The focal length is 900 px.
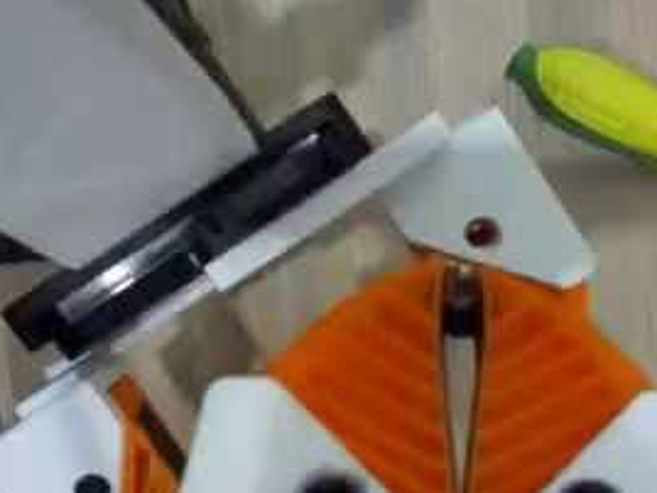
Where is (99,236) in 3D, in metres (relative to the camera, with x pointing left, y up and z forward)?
(0.053, 0.002, 0.220)

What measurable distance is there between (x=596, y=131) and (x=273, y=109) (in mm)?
148

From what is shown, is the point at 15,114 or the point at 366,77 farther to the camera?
the point at 366,77

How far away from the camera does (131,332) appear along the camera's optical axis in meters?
0.26

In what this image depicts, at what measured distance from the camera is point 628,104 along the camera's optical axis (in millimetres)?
374

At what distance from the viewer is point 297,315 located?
0.43 m

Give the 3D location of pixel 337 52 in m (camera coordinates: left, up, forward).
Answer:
(-0.005, 0.089, 0.417)

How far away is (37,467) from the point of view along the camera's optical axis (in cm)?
25.6

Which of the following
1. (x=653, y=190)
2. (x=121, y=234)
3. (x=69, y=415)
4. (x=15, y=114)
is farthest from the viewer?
(x=653, y=190)

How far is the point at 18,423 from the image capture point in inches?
10.08

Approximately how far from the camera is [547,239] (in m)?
0.24

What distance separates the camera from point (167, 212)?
8.97 inches

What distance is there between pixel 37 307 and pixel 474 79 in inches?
9.54

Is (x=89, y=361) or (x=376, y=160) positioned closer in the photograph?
(x=376, y=160)

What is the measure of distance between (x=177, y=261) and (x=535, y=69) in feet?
0.67

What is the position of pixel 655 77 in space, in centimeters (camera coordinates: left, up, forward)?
(-15.1, 7.8, 40.2)

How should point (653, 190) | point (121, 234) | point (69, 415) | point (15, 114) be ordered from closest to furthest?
point (15, 114)
point (121, 234)
point (69, 415)
point (653, 190)

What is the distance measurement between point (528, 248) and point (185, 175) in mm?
92

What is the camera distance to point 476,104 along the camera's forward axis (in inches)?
16.21

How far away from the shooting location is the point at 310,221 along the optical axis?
229mm

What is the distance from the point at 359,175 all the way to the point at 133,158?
0.178 feet

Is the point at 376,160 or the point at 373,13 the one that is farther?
the point at 373,13

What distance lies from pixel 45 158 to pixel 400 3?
0.25m
